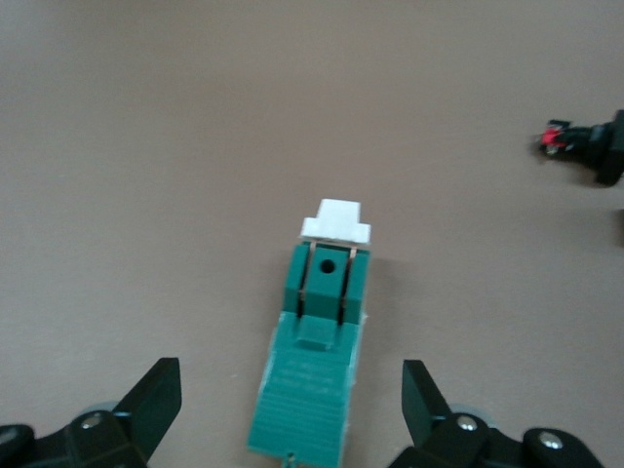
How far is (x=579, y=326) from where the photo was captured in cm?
22.8

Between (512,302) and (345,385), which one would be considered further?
(512,302)

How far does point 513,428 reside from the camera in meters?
0.20

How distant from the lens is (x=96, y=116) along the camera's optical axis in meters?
0.35

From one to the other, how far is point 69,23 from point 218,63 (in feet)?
0.71

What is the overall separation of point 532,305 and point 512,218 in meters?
0.07

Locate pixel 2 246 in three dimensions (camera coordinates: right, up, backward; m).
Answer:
(-0.228, -0.006, -0.274)

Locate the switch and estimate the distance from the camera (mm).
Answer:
[318,380], 183 mm

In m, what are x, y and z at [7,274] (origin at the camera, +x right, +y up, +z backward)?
(-0.214, -0.025, -0.260)

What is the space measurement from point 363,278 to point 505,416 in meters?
0.11

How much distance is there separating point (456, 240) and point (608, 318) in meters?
0.10

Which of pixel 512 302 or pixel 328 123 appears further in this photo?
pixel 328 123

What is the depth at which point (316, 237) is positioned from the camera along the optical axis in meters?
0.21

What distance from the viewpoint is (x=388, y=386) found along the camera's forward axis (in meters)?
0.21

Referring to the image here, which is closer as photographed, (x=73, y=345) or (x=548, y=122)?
(x=73, y=345)

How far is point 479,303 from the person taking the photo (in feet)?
0.78

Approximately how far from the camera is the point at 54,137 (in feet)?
1.11

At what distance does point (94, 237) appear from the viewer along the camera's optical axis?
276 mm
